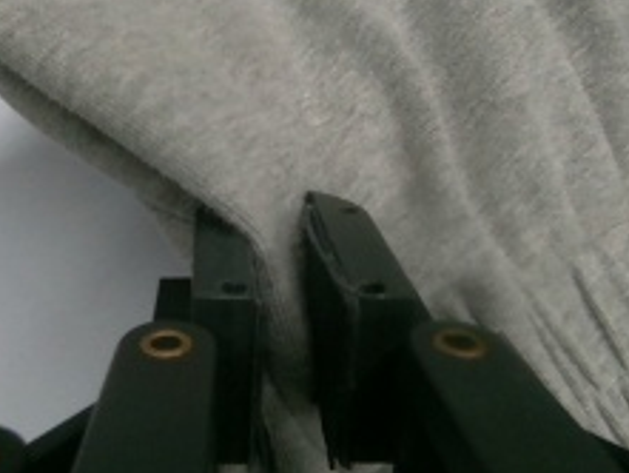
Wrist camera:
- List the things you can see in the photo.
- Grey fabric, black gripper, pale surface
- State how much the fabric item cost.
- Can't tell its price from the photo
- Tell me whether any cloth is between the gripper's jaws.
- Yes, a fold of cloth is between the jaws.
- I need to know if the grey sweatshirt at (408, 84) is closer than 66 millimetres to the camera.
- no
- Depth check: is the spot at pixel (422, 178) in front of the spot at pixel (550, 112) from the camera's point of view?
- yes
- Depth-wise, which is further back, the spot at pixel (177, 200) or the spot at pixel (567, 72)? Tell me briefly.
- The more distant is the spot at pixel (567, 72).
